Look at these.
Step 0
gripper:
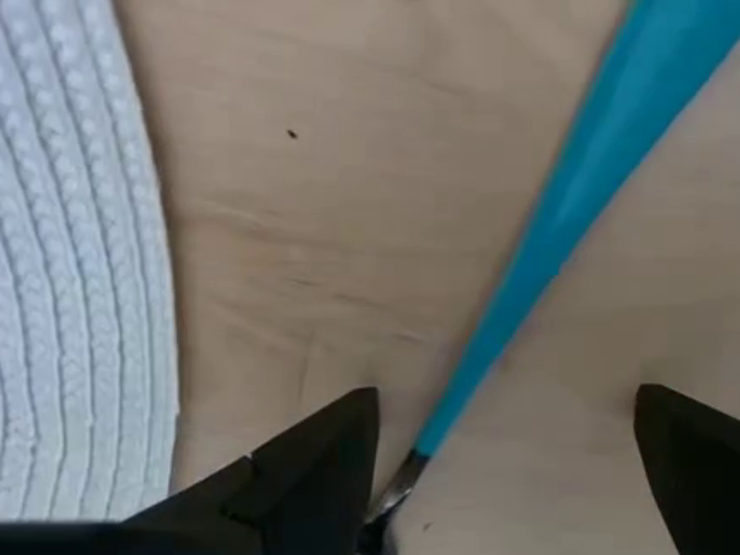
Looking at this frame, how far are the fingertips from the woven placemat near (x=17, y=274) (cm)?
9.5 cm
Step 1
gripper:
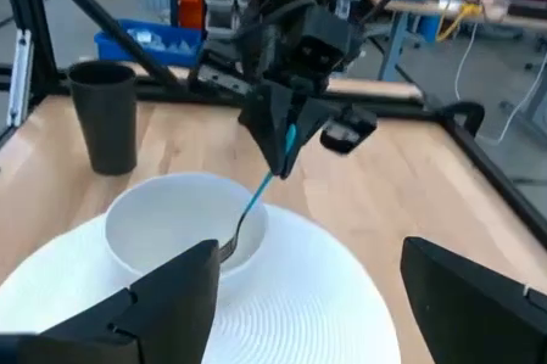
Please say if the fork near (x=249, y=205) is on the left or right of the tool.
Left
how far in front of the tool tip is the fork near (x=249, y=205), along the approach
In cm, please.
27.6 cm
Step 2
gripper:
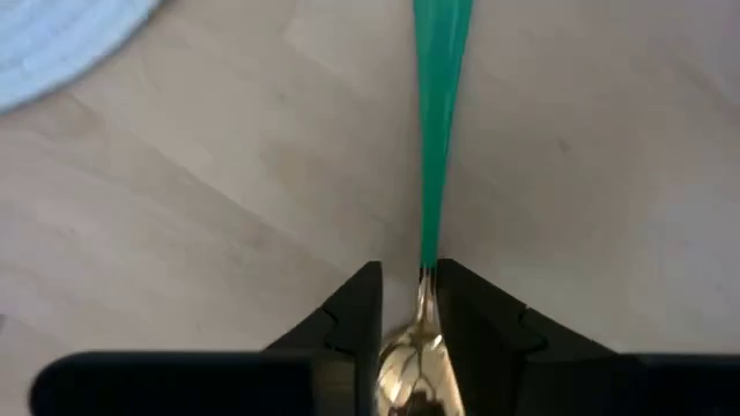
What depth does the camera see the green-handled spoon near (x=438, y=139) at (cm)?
10.2 cm
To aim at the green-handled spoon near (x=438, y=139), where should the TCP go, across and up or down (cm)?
0.8 cm to the right, then 3.8 cm up
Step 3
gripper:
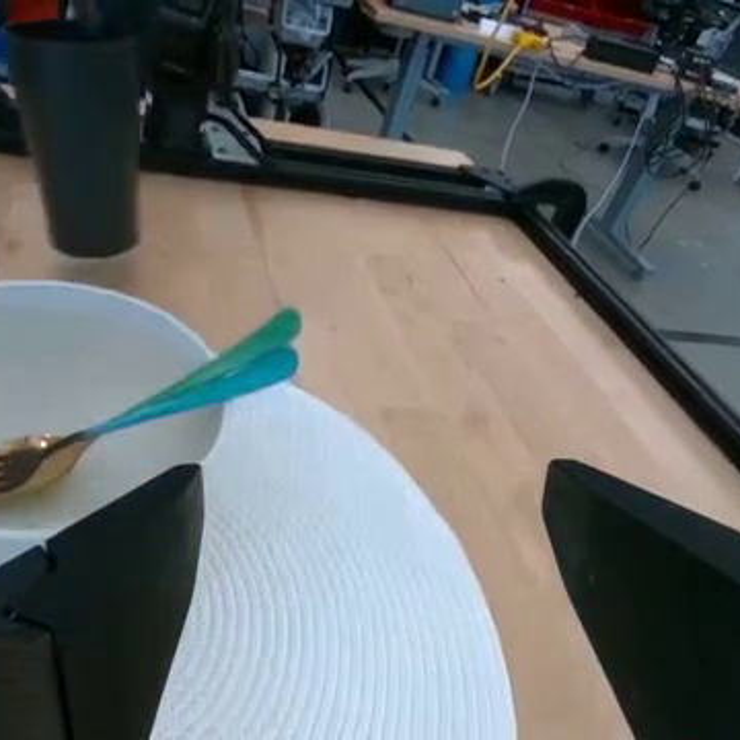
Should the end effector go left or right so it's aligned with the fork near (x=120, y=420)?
Left
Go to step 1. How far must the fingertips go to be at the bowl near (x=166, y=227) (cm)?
34.4 cm
